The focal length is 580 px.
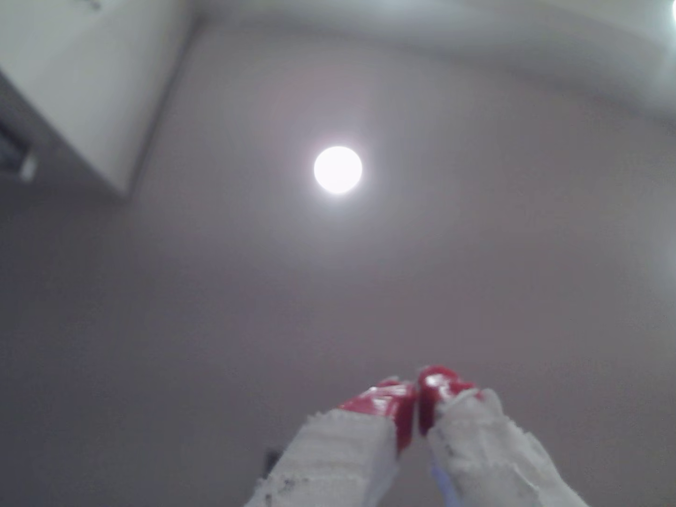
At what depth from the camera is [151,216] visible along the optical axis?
38.5 centimetres

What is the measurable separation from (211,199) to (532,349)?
0.24m

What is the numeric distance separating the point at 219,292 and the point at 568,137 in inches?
10.86

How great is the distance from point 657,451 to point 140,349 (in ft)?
1.26

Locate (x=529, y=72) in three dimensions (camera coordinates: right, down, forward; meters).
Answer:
(0.148, -0.143, 0.413)

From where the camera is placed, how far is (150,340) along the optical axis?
14.53 inches

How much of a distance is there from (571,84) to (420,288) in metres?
0.21

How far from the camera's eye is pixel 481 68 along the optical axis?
41.2 centimetres

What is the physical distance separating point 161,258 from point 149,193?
4.8 centimetres

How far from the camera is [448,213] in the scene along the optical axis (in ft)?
1.27

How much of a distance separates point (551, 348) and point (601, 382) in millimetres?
48

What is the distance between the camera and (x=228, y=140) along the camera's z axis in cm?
39.4

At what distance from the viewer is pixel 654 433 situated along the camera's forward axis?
35.8 centimetres

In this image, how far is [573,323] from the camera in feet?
1.23

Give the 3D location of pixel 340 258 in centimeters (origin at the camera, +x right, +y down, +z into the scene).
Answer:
(0.2, 0.3, 38.0)

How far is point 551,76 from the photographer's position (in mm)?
410

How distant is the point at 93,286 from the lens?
376 mm

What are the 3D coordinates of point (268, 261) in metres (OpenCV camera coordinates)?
(-0.046, 0.005, 0.380)
